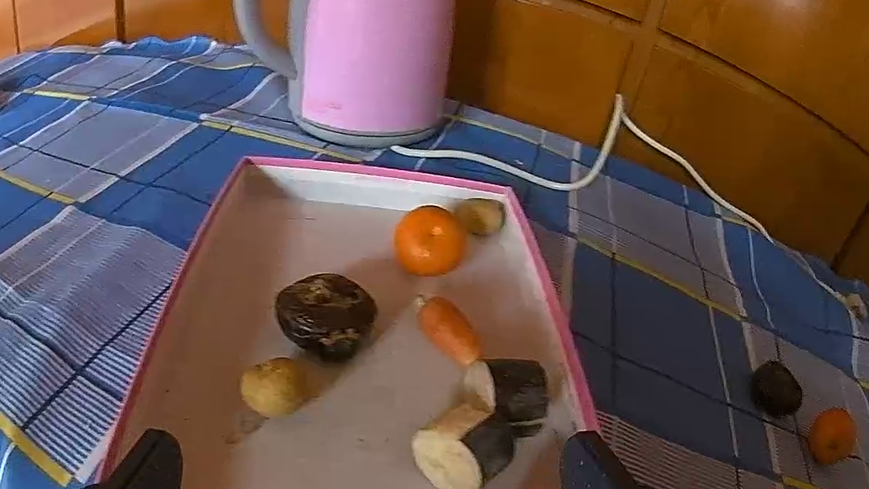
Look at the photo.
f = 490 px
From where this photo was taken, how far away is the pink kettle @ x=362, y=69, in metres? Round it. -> approx. 0.37 metres
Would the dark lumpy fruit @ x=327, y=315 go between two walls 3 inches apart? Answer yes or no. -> yes
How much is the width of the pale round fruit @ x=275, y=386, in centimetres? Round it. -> approx. 3 centimetres
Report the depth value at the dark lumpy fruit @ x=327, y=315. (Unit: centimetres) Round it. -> approx. 22 centimetres
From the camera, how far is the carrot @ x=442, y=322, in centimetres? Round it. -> approx. 24 centimetres
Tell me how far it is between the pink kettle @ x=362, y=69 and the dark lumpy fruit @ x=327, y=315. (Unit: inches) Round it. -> approx. 9 inches
